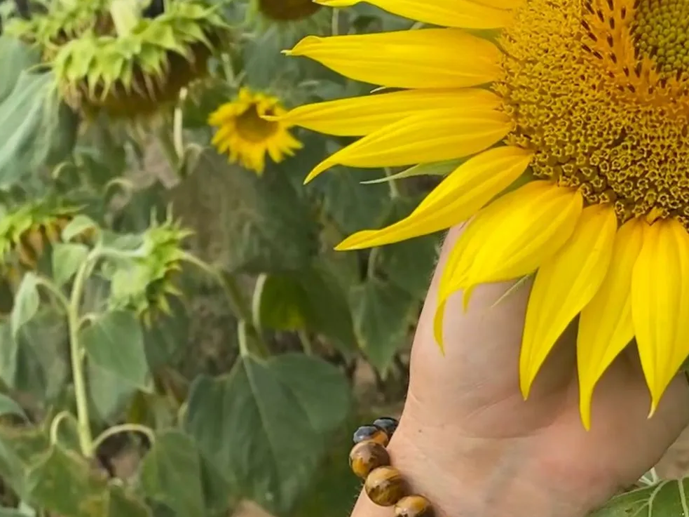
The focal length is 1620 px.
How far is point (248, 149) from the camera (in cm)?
66.1
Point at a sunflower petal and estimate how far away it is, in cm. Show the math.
Pixel: (385, 109)
Edges: (277, 118), (496, 95)
Apparent span = √((496 − 277)² + (118 − 95)²) = 220 px
Actual span ≈ 5.5 cm
Depth = focal length × actual span / apparent span = 1620 × 5.5 / 220 = 40.5 cm
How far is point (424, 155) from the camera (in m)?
0.40
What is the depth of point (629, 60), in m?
0.41
